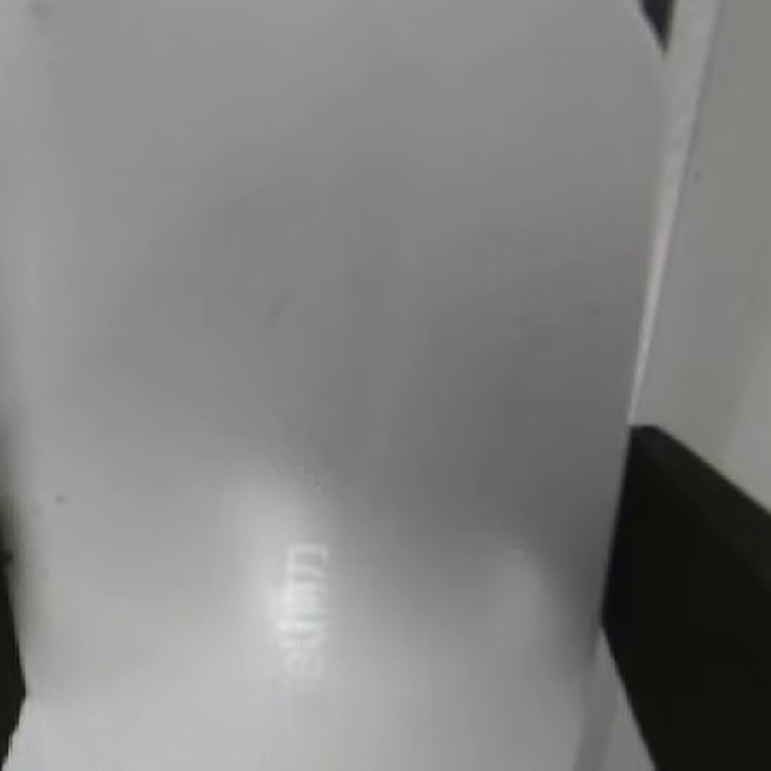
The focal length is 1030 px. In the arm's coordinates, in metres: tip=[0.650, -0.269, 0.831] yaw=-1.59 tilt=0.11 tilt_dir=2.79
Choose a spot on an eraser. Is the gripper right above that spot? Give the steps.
Eraser: at (298, 366)
Where the gripper would land: (324, 502)
Offset right in the picture ≈ -0.003 m
Offset up in the picture ≈ 0.028 m
Picture right, in the arm's axes = (cos(yaw), sin(yaw)) = (cos(-1.59), sin(-1.59)) = (-0.019, -1.000)
Picture up, in the arm's axes = (-sin(yaw), cos(yaw)) = (1.000, -0.019)
Move = offset right * picture right + offset up * picture up = -0.003 * (-0.019, -1.000) + 0.028 * (1.000, -0.019) = (0.028, 0.002) m
Target = tip + move = (0.650, -0.269) + (0.028, 0.002) = (0.678, -0.267) m
Distance to move = sqrt(0.028^2 + 0.002^2) = 0.028 m
Lined up (within 0.02 m)? 0.028 >= 0.02, so no
